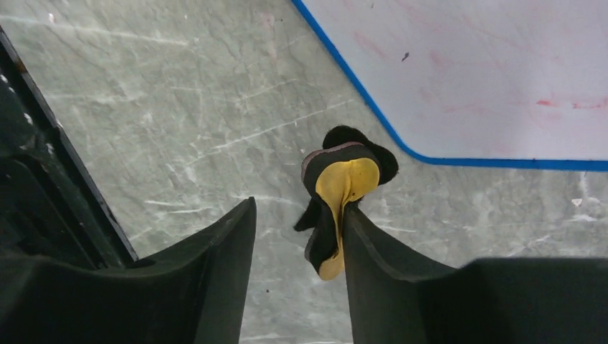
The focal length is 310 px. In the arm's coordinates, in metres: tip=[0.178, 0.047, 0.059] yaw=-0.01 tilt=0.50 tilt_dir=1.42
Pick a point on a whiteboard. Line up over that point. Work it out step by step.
Whiteboard: pixel (477, 73)
Where the gripper would land: (294, 168)
Error right in the picture ~ 0.112 m
Error up in the picture ~ 0.059 m
Picture right, in the arm's axes = (cos(yaw), sin(yaw)) = (cos(-0.01), sin(-0.01)) = (1.000, -0.010)
Picture up, in the arm's axes = (-sin(yaw), cos(yaw)) = (0.010, 1.000)
Move = error right * picture right + error up * picture up = 0.112 * (1.000, -0.010) + 0.059 * (0.010, 1.000) = (0.113, 0.058) m
New position = tip + move = (0.178, 0.047) + (0.113, 0.058) = (0.291, 0.105) m
Distance to move = sqrt(0.113**2 + 0.058**2) = 0.127 m
Lined up to begin with (within 0.02 m)? 0.127 >= 0.02, so no
